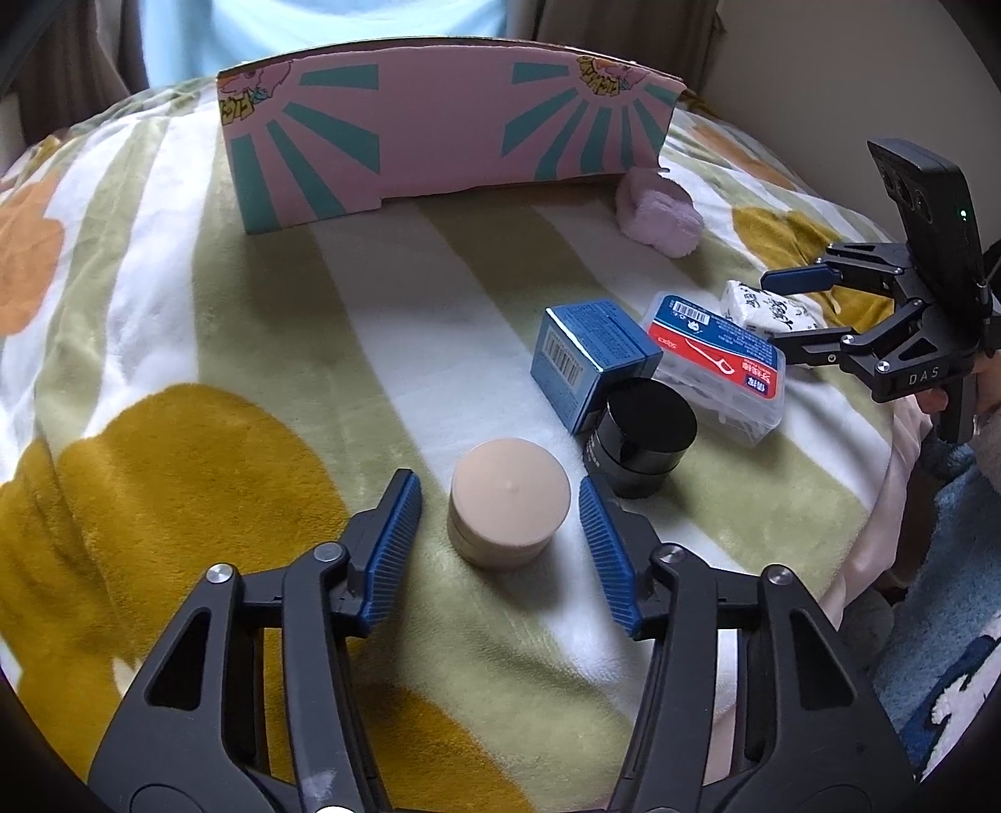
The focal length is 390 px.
Query: Approaching the beige round jar @ (510,510) to sweep it over to the pack @ (751,307): come at it from the left or right, in camera terms?
(1) right (2) left
Result: 2
Query: If the beige round jar @ (510,510) were picked up and set down right beside the pack @ (751,307), would it have moved mostly away from the camera or toward the camera?
(1) away from the camera (2) toward the camera
Result: 1
Query: Of the beige round jar @ (510,510) or the pack @ (751,307), which one would someone be wrong to call the one on the right in this photo?
(1) the beige round jar (2) the pack
Result: 1
